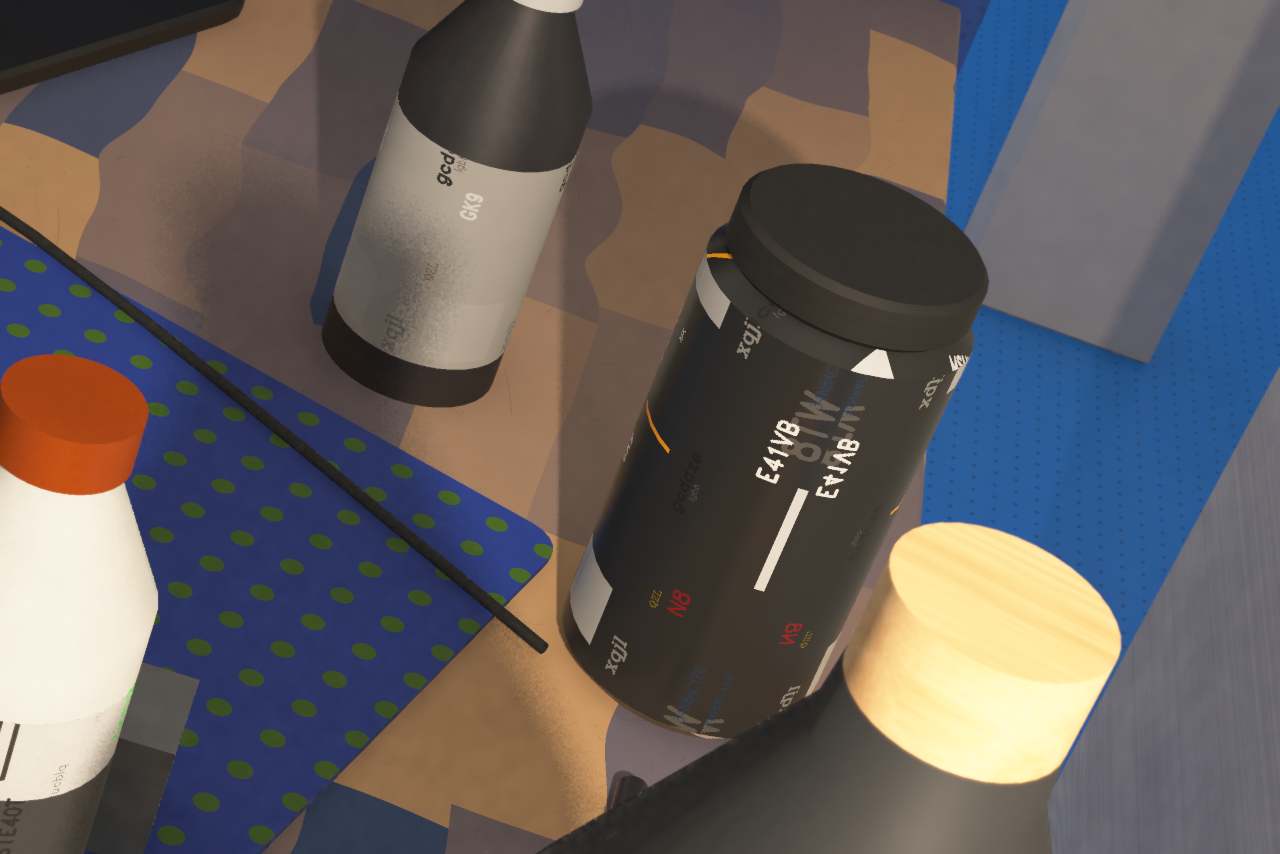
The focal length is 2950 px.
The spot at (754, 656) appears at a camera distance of 0.81 m.
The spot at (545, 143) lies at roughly 0.88 m from the camera.
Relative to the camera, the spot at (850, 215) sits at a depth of 0.78 m.
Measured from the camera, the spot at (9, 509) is 0.59 m away.
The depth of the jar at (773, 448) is 0.77 m.
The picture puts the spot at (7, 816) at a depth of 0.62 m.
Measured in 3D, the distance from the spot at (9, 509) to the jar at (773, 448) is 0.24 m.
